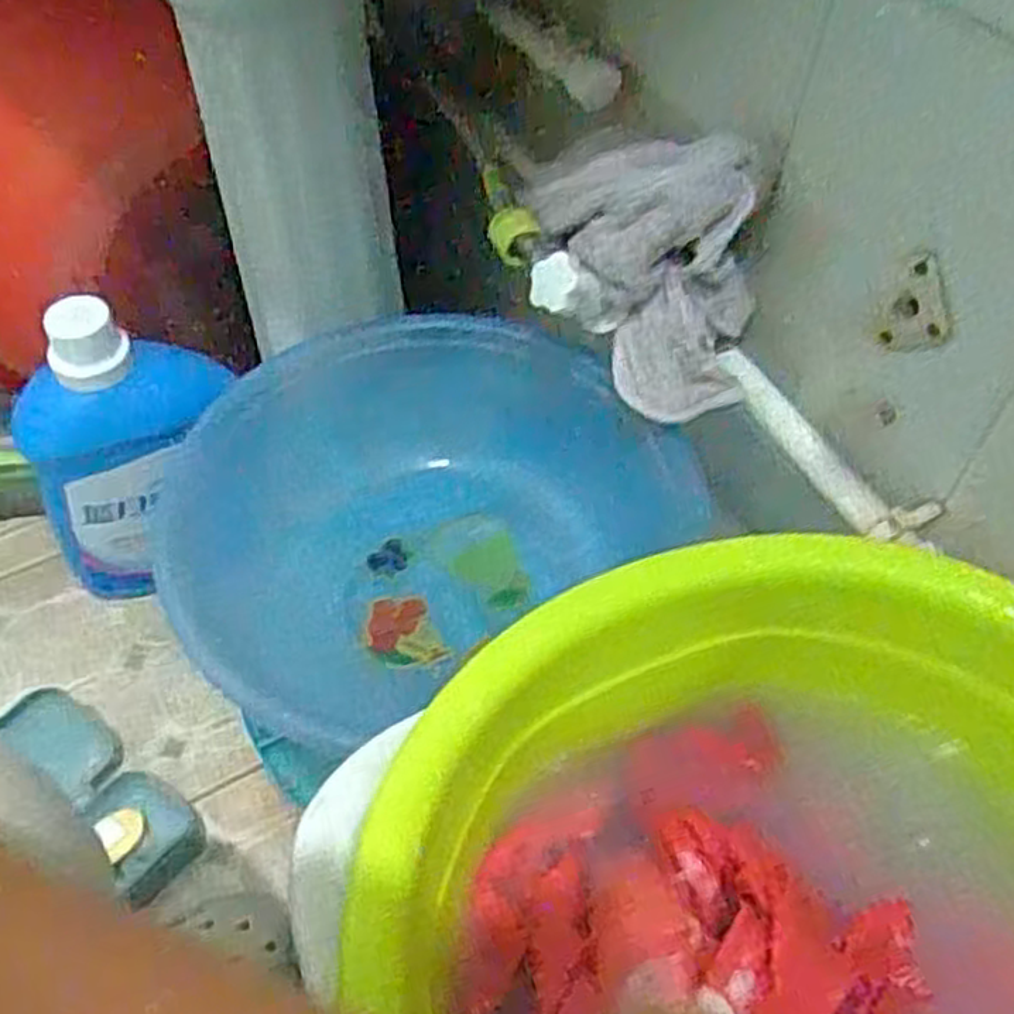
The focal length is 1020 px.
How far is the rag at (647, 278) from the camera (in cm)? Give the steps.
Edges: (658, 139), (658, 423)
True size: about 17.5 cm
Size in pixels = 423 - 139 = 284 px
Distance from the camera = focal length * true size / size in pixels = 1020 * 17.5 / 284 = 62.9 cm
